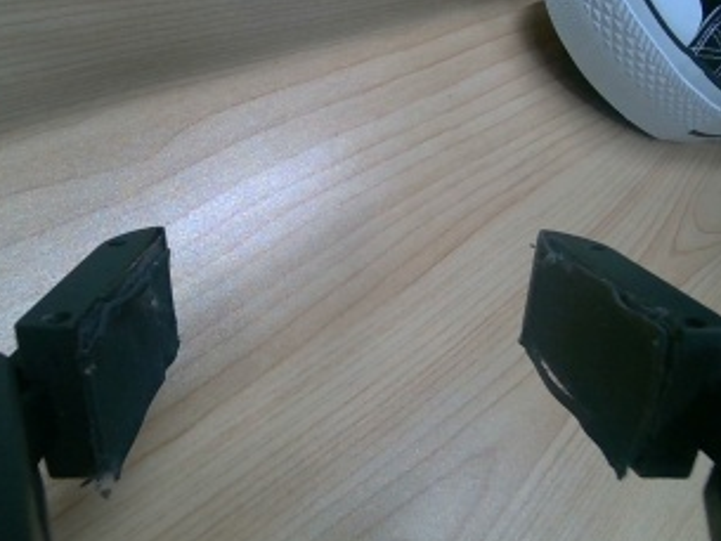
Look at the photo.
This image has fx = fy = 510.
- which farther the spot at (41, 258) vs the spot at (287, 133): spot at (287, 133)
- the spot at (703, 242) camera range (millimetres): 249
- the spot at (603, 121) distance to camera (millimetres): 249
- d_depth(the spot at (504, 213), the spot at (488, 480)) (millimetres): 44
